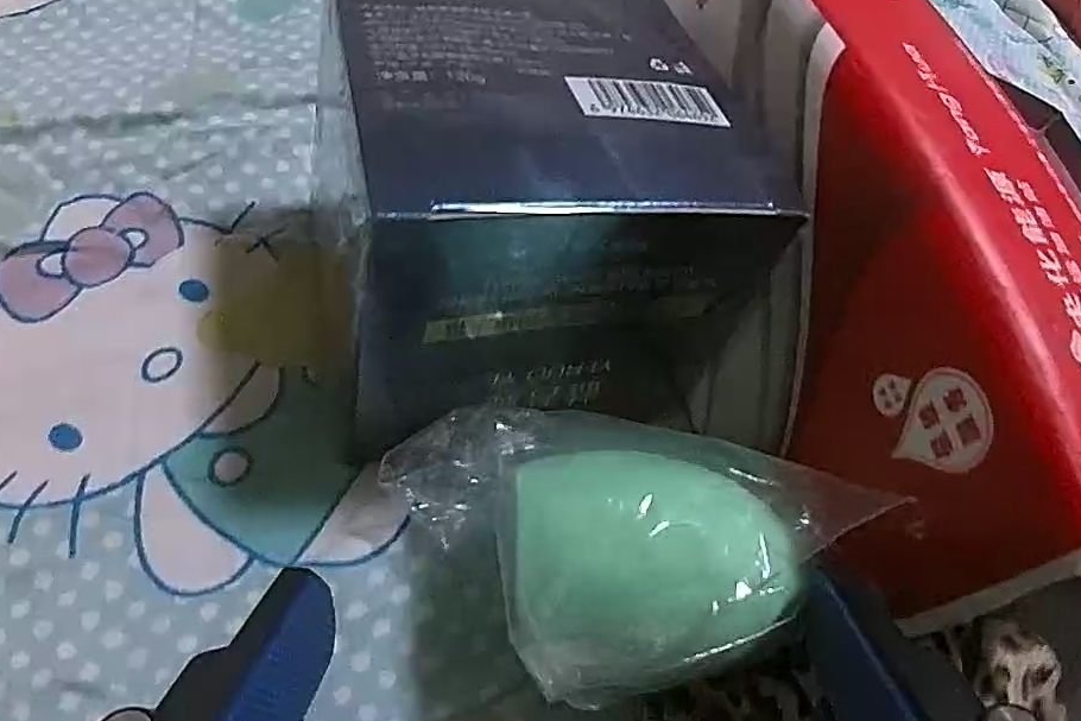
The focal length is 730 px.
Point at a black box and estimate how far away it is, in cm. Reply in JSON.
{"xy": [552, 217], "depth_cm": 10.1}
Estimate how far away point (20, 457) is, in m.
0.107
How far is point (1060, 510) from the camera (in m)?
0.087
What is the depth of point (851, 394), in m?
0.120
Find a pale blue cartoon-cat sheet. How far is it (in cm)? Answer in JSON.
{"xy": [96, 42], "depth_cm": 15.4}
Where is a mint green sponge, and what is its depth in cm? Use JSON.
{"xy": [644, 567], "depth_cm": 10.3}
